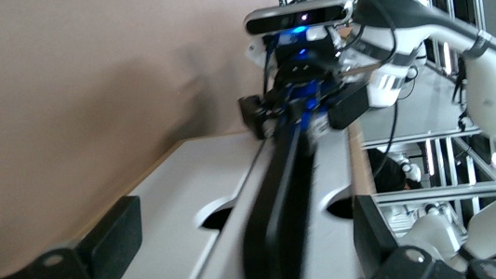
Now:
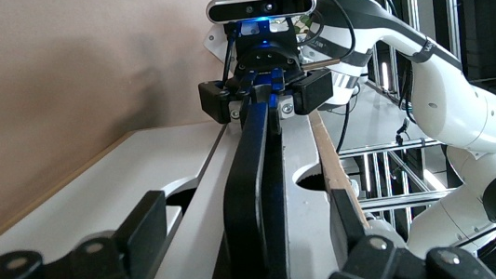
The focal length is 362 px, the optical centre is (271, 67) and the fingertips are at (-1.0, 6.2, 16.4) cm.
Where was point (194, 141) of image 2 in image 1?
[236, 156]
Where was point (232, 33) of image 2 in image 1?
[269, 45]
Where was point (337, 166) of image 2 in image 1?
[368, 186]
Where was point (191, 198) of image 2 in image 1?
[226, 220]
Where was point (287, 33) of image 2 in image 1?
[324, 40]
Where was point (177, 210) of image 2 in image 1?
[213, 234]
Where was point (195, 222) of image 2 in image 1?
[228, 249]
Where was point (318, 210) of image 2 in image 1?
[342, 244]
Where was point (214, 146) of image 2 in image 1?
[254, 161]
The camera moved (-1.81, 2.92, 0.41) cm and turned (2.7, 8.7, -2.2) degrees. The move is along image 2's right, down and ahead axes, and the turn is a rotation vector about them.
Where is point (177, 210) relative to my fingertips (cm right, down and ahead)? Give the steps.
In image 1: (213, 234)
Lens distortion: small
Without the rotation = (213, 234) rotated by (-2.7, -8.7, 2.2) degrees = (145, 259)
Shift in y = 259 − 210 = 49 px
Pixels from centre = 259 − 67 = 192 px
Depth = (focal length × move down − pixels from centre × move ahead) / shift = (362 × 2.92 − 192 × 0.41) / 49 = (1057.04 − 78.72) / 49 = 978.32 / 49 = 20.0 cm
Right of the camera = (x − centre x) × depth / focal length = (177 − 271) × 20.0 / 362 = -5.2 cm
Down from the camera = (y − centre y) × depth / focal length = (210 − 67) × 20.0 / 362 = 7.9 cm
Offset = (right, down, depth) − fingertips = (-5.2, 7.9, 20.0) − (-1.0, 6.2, 16.4) = (-4.2, 1.7, 3.6) cm
Would the fingertips close on that exact spot? no
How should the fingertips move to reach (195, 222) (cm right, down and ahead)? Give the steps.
In image 1: (228, 249)
Lens distortion: small
Without the rotation = (228, 249) rotated by (-2.7, -8.7, 2.2) degrees = (161, 274)
Shift in y = 274 − 222 = 52 px
Pixels from centre = 274 − 67 = 207 px
Depth = (focal length × move down − pixels from centre × move ahead) / shift = (362 × 2.92 − 207 × 0.41) / 52 = (1057.04 − 84.87) / 52 = 972.17 / 52 = 18.7 cm
Right of the camera = (x − centre x) × depth / focal length = (195 − 271) × 18.7 / 362 = -3.9 cm
Down from the camera = (y − centre y) × depth / focal length = (222 − 67) × 18.7 / 362 = 8.0 cm
Offset = (right, down, depth) − fingertips = (-3.9, 8.0, 18.7) − (-1.0, 6.2, 16.4) = (-2.9, 1.8, 2.3) cm
Would the fingertips close on that exact spot? no
